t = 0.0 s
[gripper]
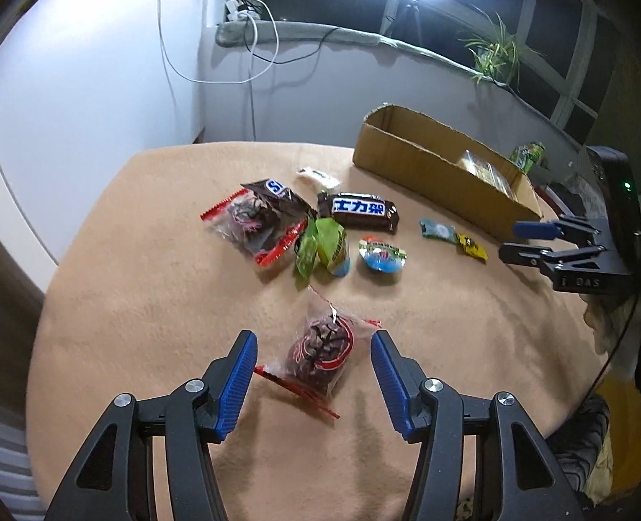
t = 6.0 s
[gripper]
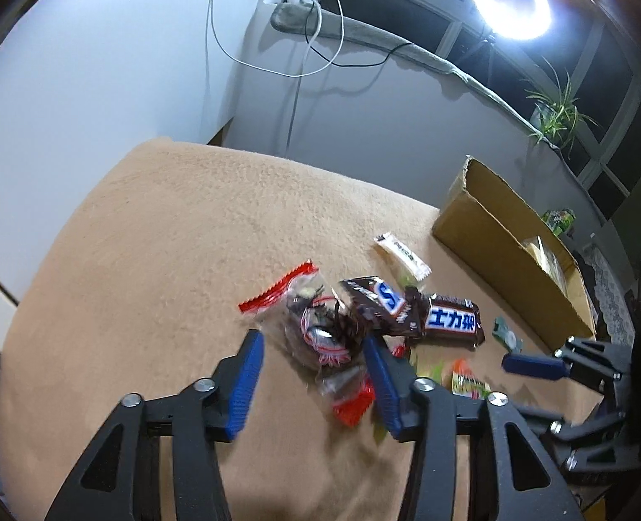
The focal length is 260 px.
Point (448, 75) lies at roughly 0.443 m from the camera.
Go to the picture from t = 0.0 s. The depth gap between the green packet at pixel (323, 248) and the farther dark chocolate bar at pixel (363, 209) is 0.052 m.
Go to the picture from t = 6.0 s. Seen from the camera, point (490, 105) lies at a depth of 0.476 m.
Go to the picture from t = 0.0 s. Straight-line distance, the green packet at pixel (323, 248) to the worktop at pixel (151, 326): 0.138 m.
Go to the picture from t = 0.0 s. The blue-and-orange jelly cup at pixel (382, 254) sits 0.201 m from the camera.
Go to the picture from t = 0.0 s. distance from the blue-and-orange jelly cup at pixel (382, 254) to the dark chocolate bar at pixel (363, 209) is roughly 0.055 m
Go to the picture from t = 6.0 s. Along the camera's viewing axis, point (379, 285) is 0.125 m out.
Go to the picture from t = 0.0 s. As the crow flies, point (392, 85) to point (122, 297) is 0.780 m.
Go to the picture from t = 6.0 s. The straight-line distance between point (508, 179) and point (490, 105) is 0.268 m.
